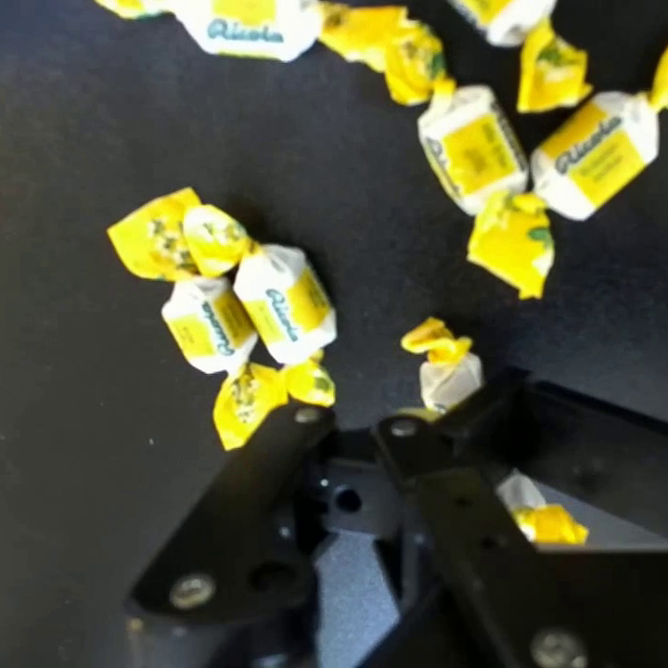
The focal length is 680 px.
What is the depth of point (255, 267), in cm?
14.9
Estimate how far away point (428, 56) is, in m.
0.129
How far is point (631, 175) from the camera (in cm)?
13.1
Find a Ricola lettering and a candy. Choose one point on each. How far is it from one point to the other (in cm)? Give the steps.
Ricola lettering: at (611, 123), depth ≈ 12.6 cm
Candy: at (468, 135), depth ≈ 13.0 cm
Offset in the image plane ≈ 2.6 cm
Depth offset = 13.0 − 12.6 = 0.4 cm
Distance = √(offset in the image plane² + depth offset²) = √(2.6² + 0.4²) = 2.6 cm
